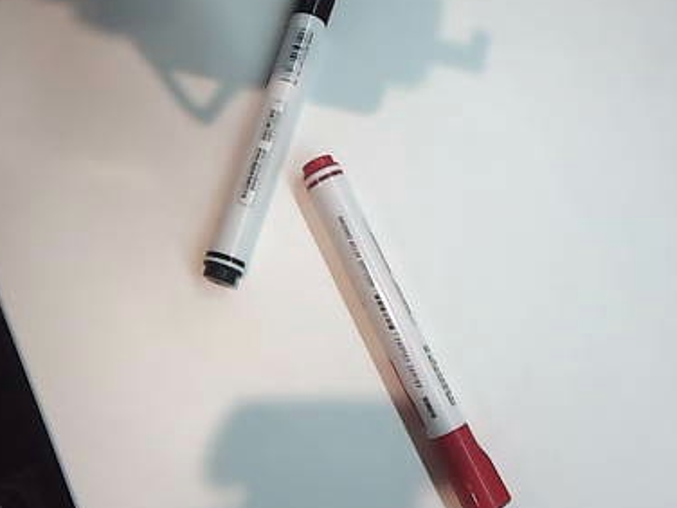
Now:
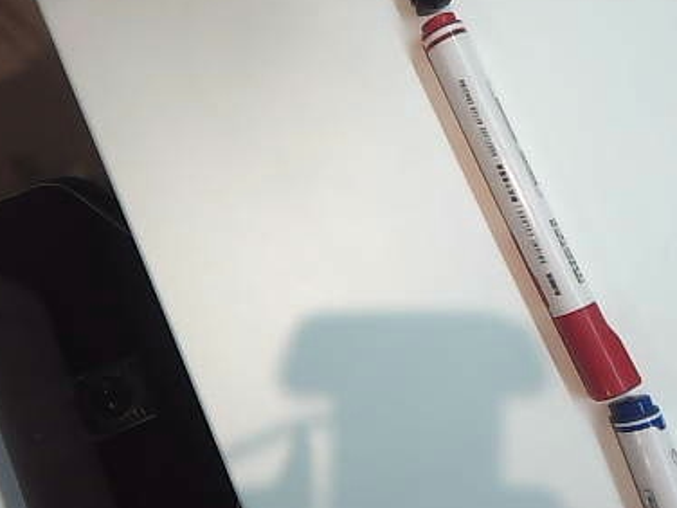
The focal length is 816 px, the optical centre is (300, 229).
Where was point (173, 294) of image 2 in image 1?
[63, 423]
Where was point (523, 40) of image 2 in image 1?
[396, 179]
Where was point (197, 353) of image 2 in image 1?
[85, 484]
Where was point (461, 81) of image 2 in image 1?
[340, 218]
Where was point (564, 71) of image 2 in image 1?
[433, 208]
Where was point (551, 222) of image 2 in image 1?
[425, 348]
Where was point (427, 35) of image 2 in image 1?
[308, 174]
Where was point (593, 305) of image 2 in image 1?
[465, 426]
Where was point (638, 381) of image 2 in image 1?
[507, 499]
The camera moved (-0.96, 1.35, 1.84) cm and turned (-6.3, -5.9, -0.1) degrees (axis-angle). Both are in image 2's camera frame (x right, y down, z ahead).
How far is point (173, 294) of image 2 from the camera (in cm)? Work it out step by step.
Match in image 1: (63, 423)
Lens distortion: small
With the camera's turn undone = (63, 423) rotated by (6.3, 5.9, 0.1) degrees = (155, 326)
Disparity in y = 326 - 294 = 32 px
Pixels from centre = 326 - 229 = 97 px
Depth = (focal length * move down - pixels from centre * move ahead) / disparity = (816 * 1.35 - 97 * 1.84) / 32 = (1101.6 - 178.48) / 32 = 923.12 / 32 = 28.8 cm
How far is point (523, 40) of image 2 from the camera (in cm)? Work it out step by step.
Match in image 1: (396, 179)
Lens distortion: small
With the camera's turn undone = (396, 179) rotated by (6.3, 5.9, 0.1) degrees = (485, 86)
Disparity in y = 86 - 40 = 46 px
Pixels from centre = 86 - 229 = -143 px
Depth = (focal length * move down - pixels from centre * move ahead) / disparity = (816 * 1.35 - (-143) * 1.84) / 46 = (1101.6 - (-263.12)) / 46 = 1364.72 / 46 = 29.7 cm
